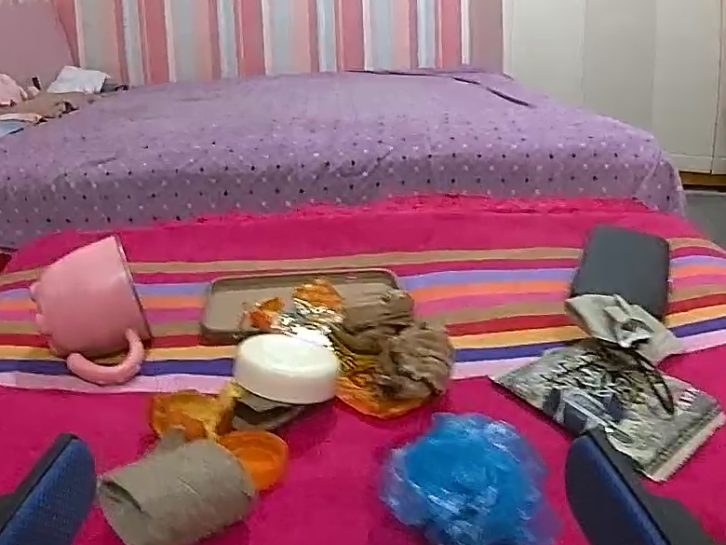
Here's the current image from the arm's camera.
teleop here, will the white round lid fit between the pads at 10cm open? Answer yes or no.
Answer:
yes
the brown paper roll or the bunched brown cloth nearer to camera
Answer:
the brown paper roll
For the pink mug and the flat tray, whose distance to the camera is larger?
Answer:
the flat tray
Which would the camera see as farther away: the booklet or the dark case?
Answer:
the dark case
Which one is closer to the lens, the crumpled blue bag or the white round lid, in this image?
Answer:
the crumpled blue bag
